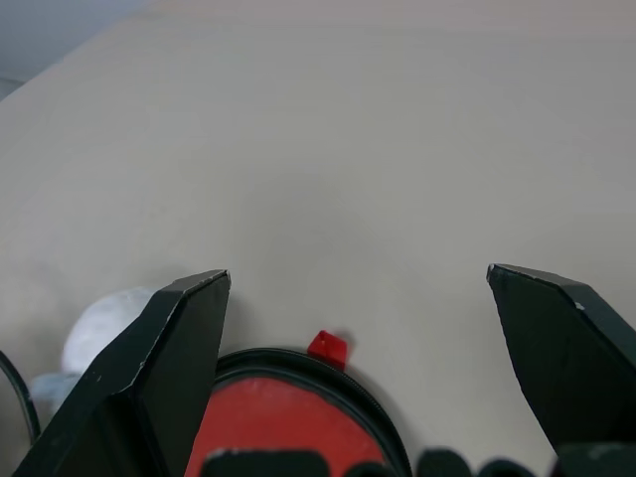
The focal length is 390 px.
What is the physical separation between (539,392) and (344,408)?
15.1cm

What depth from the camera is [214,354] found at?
90 millimetres

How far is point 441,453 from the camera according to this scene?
53 mm

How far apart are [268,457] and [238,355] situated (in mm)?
200

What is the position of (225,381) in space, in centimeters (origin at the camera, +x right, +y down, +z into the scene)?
(-5.3, 8.7, 23.8)

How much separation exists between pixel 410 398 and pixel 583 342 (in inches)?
6.75

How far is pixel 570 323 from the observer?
7.1 cm

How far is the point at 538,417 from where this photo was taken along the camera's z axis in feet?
0.26

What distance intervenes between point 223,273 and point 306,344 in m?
0.16

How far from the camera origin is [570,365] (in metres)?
0.07

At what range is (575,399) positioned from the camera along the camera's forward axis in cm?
6.9

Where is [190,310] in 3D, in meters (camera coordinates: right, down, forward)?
(-0.024, 0.014, 0.076)

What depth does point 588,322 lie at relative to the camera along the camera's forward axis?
0.07 metres

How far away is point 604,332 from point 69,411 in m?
0.08

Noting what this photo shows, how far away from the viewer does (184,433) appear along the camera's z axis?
7.1 cm

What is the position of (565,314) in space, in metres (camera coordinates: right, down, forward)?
(0.047, 0.014, 0.072)

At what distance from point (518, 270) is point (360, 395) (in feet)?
0.49

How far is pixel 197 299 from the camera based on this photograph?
8.0 cm
